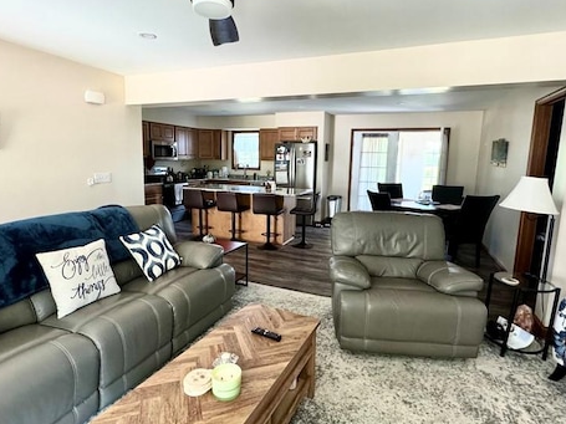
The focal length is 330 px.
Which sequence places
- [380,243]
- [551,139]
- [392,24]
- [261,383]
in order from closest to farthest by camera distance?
[261,383] < [392,24] < [380,243] < [551,139]

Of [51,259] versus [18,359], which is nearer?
[18,359]

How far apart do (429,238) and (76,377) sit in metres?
2.74

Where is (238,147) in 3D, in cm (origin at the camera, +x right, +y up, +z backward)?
(-113, 163, -817)

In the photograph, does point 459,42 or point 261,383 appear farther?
point 459,42

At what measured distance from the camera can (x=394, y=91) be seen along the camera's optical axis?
3125mm

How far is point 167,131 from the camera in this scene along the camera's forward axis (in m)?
6.80

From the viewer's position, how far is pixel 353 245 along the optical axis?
2965 millimetres

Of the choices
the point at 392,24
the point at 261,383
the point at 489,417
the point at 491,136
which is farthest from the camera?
the point at 491,136

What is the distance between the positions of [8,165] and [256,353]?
3094mm

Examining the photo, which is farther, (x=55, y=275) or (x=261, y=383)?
(x=55, y=275)

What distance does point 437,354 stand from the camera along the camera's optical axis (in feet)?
7.77

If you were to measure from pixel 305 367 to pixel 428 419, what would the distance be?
725 millimetres

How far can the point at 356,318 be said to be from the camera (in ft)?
7.69

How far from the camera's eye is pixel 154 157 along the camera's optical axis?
255 inches

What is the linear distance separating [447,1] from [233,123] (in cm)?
639

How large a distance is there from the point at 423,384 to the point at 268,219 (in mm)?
3291

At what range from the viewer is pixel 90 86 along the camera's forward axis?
3.76 metres

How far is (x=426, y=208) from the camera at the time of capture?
4.78 metres

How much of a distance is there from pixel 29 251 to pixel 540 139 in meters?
4.85

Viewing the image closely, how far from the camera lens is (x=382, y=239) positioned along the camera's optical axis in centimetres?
297

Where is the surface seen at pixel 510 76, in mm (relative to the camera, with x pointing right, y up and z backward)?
(1849, 1107, -2656)

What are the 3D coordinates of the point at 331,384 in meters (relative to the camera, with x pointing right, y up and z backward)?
(0.31, -1.10, -2.11)
